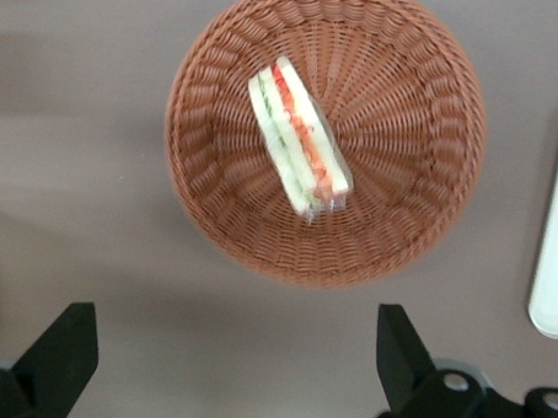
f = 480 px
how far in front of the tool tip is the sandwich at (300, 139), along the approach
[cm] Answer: 24.0 cm more.
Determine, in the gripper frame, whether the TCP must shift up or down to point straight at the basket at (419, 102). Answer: In the gripper's frame, the vertical direction toward the basket at (419, 102) is up.
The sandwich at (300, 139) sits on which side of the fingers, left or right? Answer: Right!
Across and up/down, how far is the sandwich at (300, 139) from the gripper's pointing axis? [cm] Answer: It's 3.4 cm right and 2.8 cm up in the gripper's frame.
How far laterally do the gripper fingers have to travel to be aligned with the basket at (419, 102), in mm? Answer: It's 155 mm right.
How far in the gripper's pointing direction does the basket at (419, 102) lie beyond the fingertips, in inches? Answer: 12.4 in.
